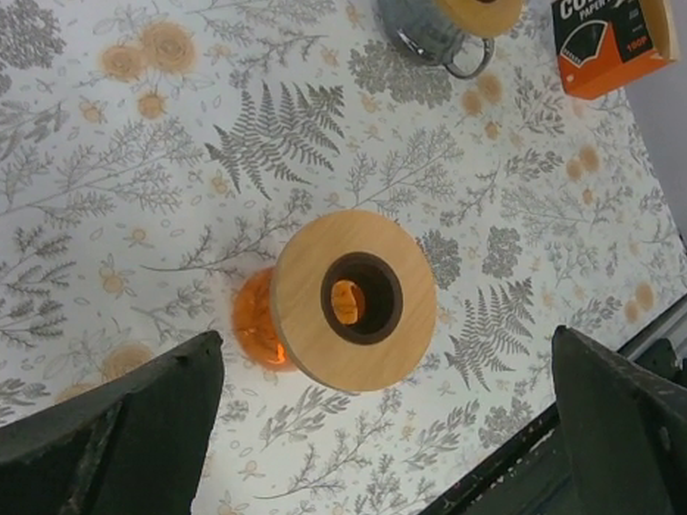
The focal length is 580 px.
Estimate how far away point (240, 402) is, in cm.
46.3
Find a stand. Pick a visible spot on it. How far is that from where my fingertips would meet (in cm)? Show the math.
Where the fingertips would meet: at (384, 342), depth ≈ 14.9 cm
Stand: at (299, 297), depth ≈ 35.4 cm
Forward = object depth - fingertip depth = 35.4 - 14.9 = 20.5 cm
Right of the fingertips ≈ -5.5 cm
Down from the fingertips ≈ 0.0 cm
Total distance = √(forward² + right² + down²) = √(20.5² + (-5.5)² + 0.0²) = 21.2 cm
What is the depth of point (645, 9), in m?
0.659
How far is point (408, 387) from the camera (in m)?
0.553
